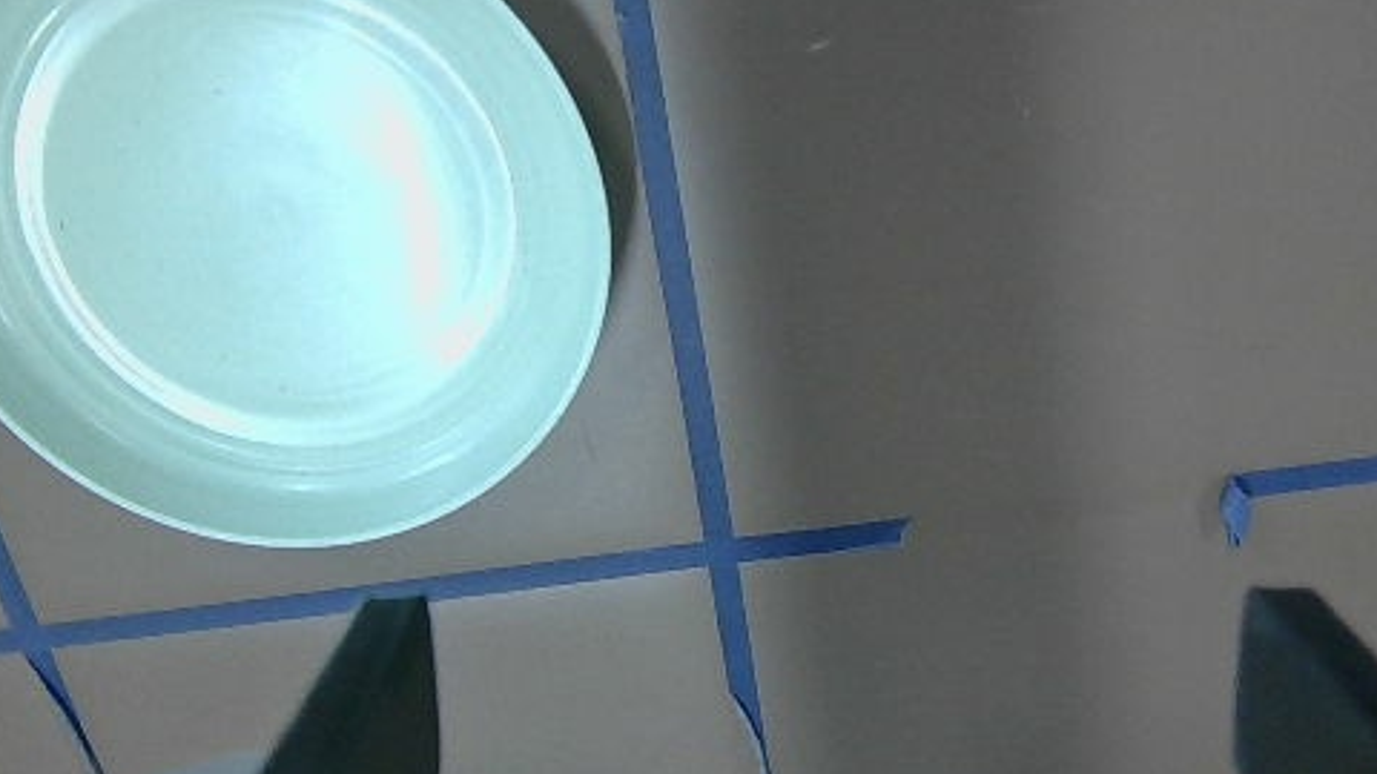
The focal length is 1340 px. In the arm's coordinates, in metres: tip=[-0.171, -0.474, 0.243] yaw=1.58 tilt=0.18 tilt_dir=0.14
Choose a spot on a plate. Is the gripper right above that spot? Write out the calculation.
Plate: at (251, 196)
Going straight down, the gripper lands at: (773, 117)
Gap right in the image ≈ -0.151 m
Gap up in the image ≈ -0.019 m
Image right, in the arm's axes = (cos(yaw), sin(yaw)) = (cos(1.58), sin(1.58)) = (-0.009, 1.000)
Image up, in the arm's axes = (-sin(yaw), cos(yaw)) = (-1.000, -0.009)
Move = gap right · image right + gap up · image up = -0.151 · (-0.009, 1.000) + (-0.019) · (-1.000, -0.009) = (0.020, -0.151) m
Target = tip + move = (-0.171, -0.474) + (0.020, -0.151) = (-0.151, -0.625) m
Length of the move = √(0.020² + (-0.151)²) = 0.152 m
Lined up (within 0.02 m)? 0.152 ≥ 0.02, so no
